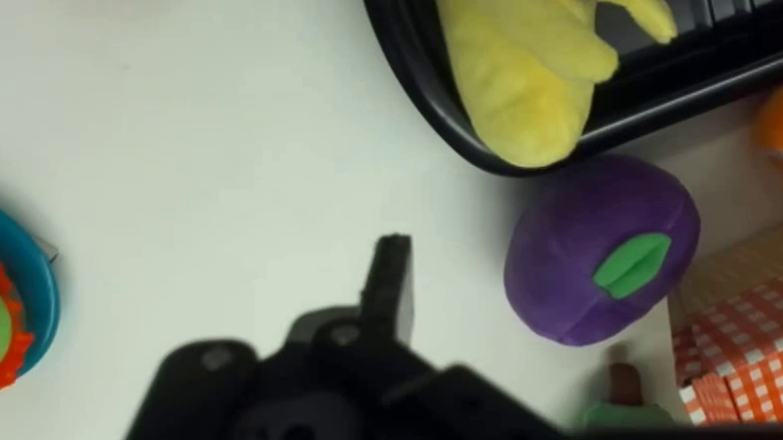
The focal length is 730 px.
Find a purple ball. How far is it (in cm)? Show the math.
Location: (618, 203)
Endpoints: (519, 316), (678, 182)
Size in pixels = √((678 - 519)² + (316 - 182)²) = 208 px
Real size ≈ 8.2 cm
Depth = focal length × real size / size in pixels = 730 × 8.2 / 208 = 28.8 cm
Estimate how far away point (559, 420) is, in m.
0.370
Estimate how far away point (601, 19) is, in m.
0.302
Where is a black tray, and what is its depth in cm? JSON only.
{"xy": [773, 22], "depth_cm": 30.7}
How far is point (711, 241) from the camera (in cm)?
34.6
